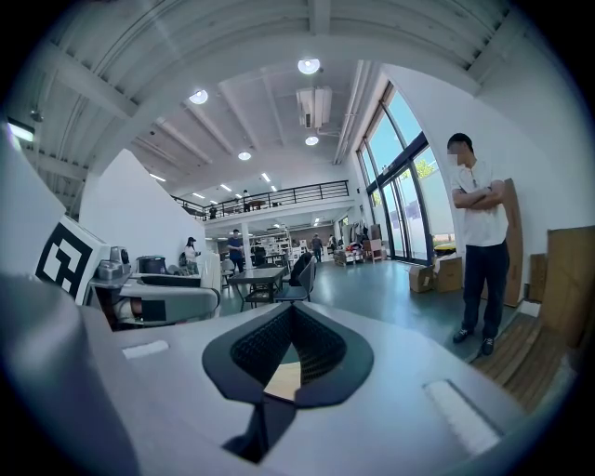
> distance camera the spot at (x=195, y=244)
Approximately 4.22 m.
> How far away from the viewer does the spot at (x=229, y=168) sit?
6.52 m or so.
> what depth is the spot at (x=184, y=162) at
I'd estimate 5.85 m.
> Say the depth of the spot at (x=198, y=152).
The spot at (x=198, y=152) sits about 5.40 m away.
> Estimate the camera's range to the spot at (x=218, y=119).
Roughly 4.17 m from the viewpoint.
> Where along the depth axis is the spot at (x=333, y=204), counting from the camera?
5.88 m or so.
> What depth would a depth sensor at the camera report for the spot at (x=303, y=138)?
Estimated at 5.76 m.
